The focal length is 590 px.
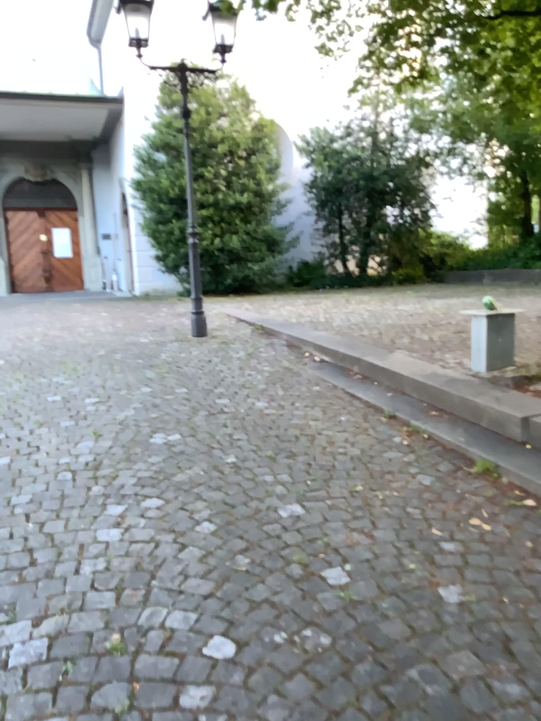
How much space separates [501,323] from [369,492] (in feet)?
6.47

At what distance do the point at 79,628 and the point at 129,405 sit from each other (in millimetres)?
2512

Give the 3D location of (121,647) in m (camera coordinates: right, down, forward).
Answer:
(-0.44, 0.88, 1.77)

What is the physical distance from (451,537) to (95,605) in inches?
54.0

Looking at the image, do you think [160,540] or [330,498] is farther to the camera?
[330,498]

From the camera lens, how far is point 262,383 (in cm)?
492

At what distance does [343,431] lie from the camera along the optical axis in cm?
371

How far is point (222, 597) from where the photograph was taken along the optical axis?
2016 mm

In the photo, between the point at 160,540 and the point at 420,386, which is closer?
the point at 160,540

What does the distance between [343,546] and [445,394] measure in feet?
5.99

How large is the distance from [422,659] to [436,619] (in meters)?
0.20

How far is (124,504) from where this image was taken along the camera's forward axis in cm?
271

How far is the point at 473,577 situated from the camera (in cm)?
211

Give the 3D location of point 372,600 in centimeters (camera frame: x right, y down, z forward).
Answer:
(34, 83, 199)

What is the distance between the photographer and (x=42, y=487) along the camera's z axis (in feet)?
9.61

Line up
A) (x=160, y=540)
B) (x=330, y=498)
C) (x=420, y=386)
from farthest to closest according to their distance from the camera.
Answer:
(x=420, y=386), (x=330, y=498), (x=160, y=540)

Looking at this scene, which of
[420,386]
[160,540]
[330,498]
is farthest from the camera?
[420,386]

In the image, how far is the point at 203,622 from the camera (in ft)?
6.17

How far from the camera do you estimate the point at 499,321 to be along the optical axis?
4160mm

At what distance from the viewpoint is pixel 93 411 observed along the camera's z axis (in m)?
4.18

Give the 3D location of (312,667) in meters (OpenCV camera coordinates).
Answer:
(0.12, 0.89, 1.68)

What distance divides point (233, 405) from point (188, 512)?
5.51ft
